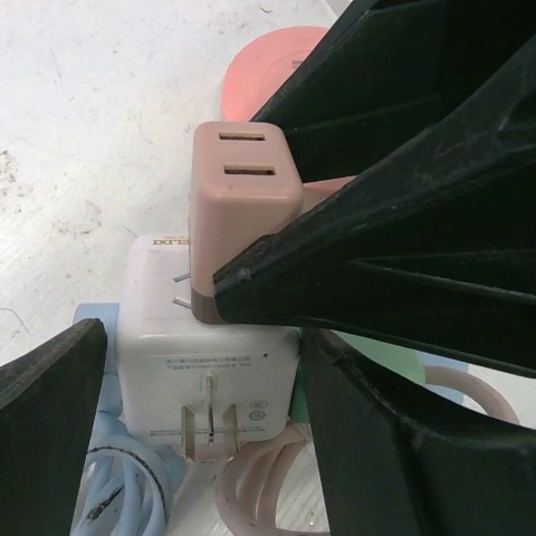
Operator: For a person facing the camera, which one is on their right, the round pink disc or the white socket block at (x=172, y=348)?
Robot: the white socket block
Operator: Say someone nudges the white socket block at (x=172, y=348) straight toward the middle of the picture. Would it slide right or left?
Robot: right
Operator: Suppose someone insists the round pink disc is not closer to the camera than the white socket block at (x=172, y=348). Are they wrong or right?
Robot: right
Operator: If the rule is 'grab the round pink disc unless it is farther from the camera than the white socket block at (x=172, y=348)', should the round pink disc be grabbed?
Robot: no
